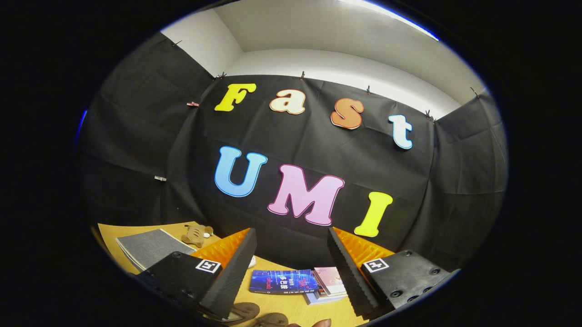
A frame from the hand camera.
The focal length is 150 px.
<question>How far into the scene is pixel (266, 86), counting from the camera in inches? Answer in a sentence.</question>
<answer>It's roughly 37.3 inches from the lens.</answer>
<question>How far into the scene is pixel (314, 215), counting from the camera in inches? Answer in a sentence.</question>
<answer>It's roughly 30.0 inches from the lens.</answer>
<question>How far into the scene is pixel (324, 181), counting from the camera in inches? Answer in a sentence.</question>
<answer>It's roughly 30.8 inches from the lens.</answer>
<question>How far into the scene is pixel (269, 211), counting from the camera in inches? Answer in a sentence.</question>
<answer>It's roughly 31.4 inches from the lens.</answer>
